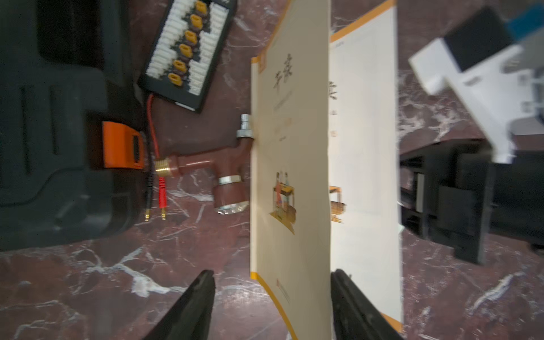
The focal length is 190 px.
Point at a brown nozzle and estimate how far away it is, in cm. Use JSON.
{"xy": [223, 159], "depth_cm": 21.0}
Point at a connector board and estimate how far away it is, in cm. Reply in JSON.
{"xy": [182, 61], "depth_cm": 21.6}
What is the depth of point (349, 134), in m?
0.18
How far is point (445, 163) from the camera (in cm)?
13.0
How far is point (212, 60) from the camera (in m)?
0.22
